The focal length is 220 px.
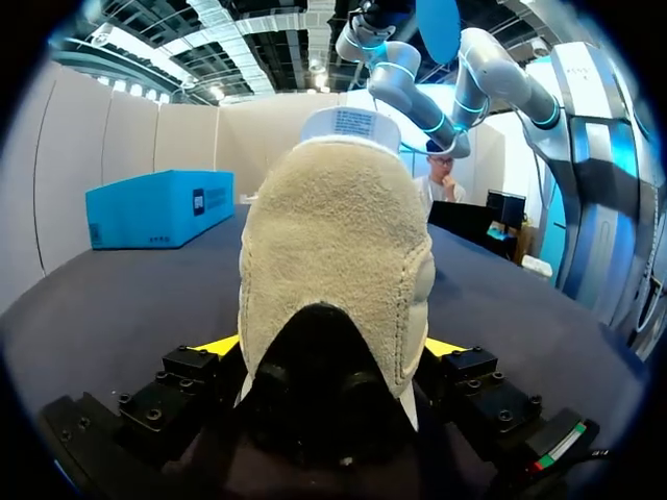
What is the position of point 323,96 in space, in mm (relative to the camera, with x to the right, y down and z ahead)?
(-88, -1731, 1955)

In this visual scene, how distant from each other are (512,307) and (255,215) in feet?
0.909

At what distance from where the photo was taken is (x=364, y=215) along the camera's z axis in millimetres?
57

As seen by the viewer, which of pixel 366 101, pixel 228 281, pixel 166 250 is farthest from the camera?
pixel 366 101

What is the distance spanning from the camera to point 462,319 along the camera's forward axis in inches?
7.02

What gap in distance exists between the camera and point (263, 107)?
2.042 metres

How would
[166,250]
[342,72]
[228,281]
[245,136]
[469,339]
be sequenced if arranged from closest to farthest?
[469,339] < [228,281] < [166,250] < [245,136] < [342,72]

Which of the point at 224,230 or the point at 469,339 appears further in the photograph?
the point at 224,230

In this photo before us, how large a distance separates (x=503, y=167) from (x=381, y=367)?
312.4 cm

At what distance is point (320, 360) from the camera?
5.1 cm

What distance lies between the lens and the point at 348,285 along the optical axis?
5.7 cm

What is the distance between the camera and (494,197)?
201.0 centimetres

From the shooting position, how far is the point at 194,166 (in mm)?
2084

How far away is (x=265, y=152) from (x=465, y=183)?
7.580ft

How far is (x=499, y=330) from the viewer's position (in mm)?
154

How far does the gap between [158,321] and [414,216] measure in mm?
208

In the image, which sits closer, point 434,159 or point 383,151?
point 383,151

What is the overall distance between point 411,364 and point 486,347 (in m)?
0.132

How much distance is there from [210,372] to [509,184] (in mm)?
3214

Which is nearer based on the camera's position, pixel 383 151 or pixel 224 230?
pixel 383 151

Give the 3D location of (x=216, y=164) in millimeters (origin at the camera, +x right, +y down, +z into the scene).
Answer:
(-1430, -1127, 2300)

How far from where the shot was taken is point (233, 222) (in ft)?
1.777

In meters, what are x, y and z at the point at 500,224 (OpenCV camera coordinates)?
(1.954, -0.352, 1.983)
